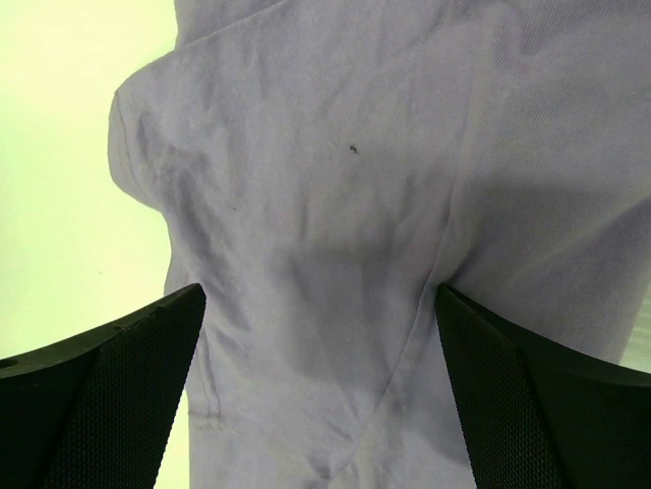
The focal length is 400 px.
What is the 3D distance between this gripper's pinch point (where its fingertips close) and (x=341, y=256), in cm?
2.5

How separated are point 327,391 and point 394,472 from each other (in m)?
0.04

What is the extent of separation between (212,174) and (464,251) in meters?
0.12

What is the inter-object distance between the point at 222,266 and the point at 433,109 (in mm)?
122

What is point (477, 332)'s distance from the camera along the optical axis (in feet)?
0.35

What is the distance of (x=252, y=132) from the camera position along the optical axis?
17.5 centimetres

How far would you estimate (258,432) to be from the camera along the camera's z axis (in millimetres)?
210

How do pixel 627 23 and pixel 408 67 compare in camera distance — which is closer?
pixel 627 23

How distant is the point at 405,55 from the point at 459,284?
0.08 meters

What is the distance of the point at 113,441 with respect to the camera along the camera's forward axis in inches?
3.50

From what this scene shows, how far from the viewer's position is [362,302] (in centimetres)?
16.8

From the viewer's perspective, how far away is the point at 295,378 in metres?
0.19

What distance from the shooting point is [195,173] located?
192 mm

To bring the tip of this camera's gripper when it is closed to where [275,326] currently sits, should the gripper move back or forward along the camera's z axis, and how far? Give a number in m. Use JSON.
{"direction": "forward", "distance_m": 0.043}

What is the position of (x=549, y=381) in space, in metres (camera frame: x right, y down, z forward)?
(0.038, 0.025, 0.070)

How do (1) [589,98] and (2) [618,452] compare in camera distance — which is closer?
(2) [618,452]

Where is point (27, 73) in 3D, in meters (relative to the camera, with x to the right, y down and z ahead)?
(-0.179, -0.098, 0.230)

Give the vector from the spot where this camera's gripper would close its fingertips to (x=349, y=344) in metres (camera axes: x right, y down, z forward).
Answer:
(0.012, 0.026, 0.027)

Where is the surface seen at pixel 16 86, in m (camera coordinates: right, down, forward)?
(-0.191, -0.093, 0.237)

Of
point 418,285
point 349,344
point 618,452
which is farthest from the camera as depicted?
point 349,344

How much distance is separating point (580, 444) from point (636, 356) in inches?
3.58

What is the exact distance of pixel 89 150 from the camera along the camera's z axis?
222mm

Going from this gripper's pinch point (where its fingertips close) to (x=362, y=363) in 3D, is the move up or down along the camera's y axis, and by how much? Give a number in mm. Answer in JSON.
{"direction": "down", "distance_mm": 34}

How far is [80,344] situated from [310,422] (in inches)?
5.16

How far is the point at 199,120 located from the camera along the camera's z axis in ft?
0.61

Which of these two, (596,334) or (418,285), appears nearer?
(596,334)

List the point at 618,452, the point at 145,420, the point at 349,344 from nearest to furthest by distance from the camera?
the point at 618,452
the point at 145,420
the point at 349,344
